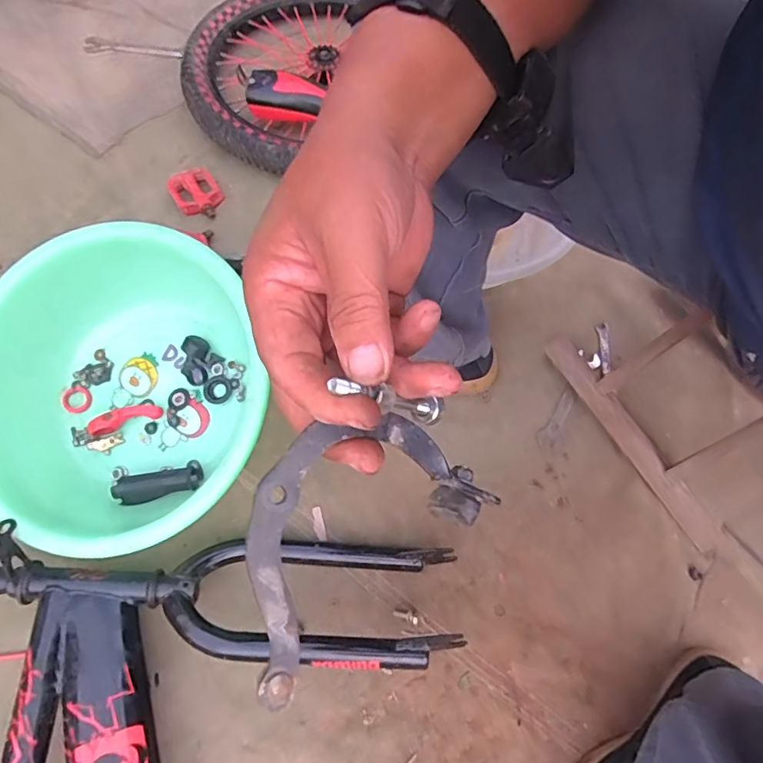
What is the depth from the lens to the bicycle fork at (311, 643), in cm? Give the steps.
Edge pixels: (168, 620), (463, 636)
Actual size across the line of sight: about 32.0 cm
Size in pixels = sqrt((463 - 168)^2 + (636 - 620)^2) = 295 px
Focal length: about 540 px
Distance = focal length * actual size / size in pixels = 540 * 32.0 / 295 = 58.6 cm
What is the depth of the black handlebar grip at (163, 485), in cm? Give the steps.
Edge pixels: (111, 494), (203, 474)
Actual size across the line of sight: about 11.5 cm
Size in pixels = sqrt((203 - 111)^2 + (494 - 474)^2) = 94 px
Distance = focal length * actual size / size in pixels = 540 * 11.5 / 94 = 66.1 cm
